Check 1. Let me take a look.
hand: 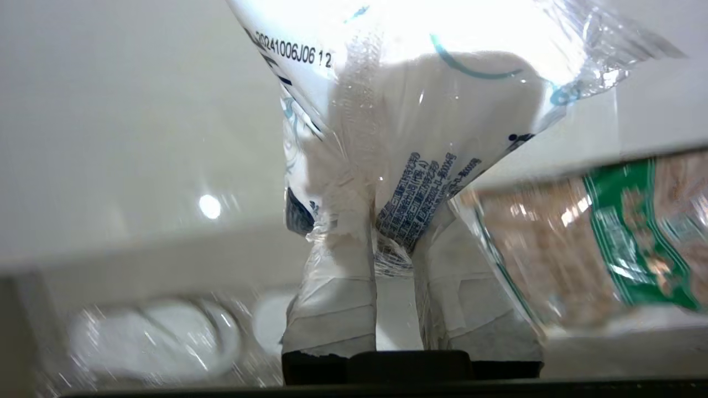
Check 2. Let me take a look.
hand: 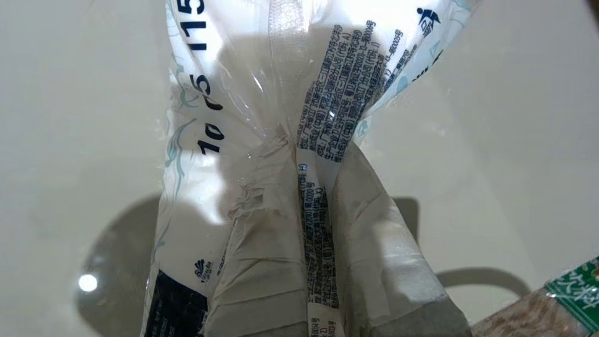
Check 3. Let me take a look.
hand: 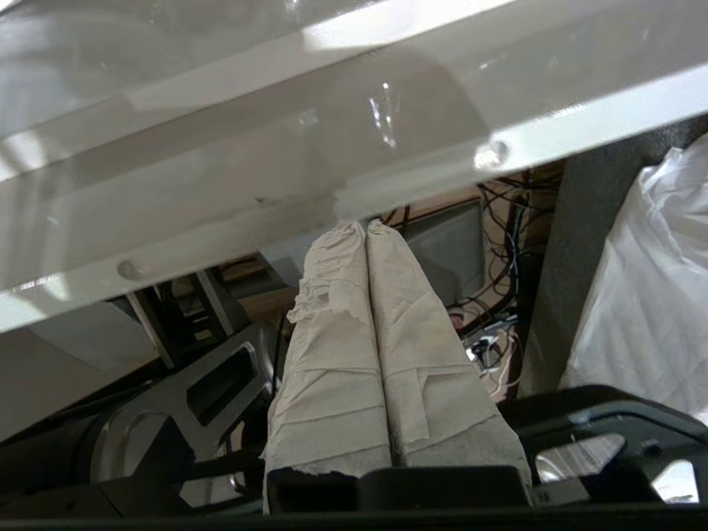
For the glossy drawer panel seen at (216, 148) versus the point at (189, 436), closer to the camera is the glossy drawer panel seen at (216, 148).
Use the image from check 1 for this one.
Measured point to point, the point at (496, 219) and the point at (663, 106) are 22.0 centimeters apart.
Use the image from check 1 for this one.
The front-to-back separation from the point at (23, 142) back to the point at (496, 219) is 12.5 centimeters.
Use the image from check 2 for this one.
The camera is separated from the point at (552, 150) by 17.6 centimeters.
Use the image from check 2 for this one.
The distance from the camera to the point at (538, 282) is 18.8 centimeters.
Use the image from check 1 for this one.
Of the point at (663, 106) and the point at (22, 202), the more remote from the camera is the point at (22, 202).
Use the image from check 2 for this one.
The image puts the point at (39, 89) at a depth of 15.7 centimeters.
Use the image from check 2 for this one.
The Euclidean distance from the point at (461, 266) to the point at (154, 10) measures 17.2 centimeters.
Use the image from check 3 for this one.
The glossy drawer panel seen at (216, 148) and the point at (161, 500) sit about 17.0 centimeters from each other.
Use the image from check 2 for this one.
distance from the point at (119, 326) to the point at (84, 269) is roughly 3.1 centimeters
